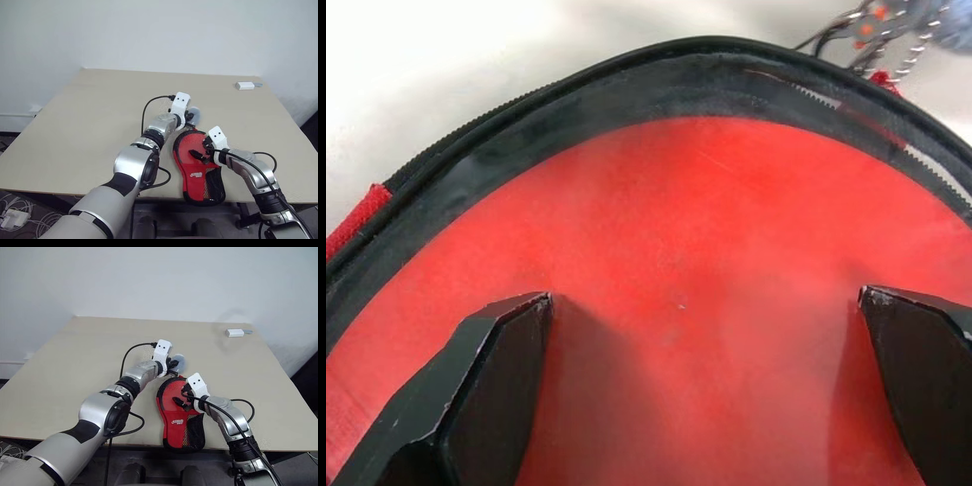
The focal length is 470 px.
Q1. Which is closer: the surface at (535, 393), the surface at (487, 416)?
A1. The surface at (487, 416)

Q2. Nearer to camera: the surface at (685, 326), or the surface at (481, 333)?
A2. The surface at (481, 333)

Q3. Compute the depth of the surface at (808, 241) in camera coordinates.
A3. 115 millimeters

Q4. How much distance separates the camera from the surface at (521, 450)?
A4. 83 millimeters

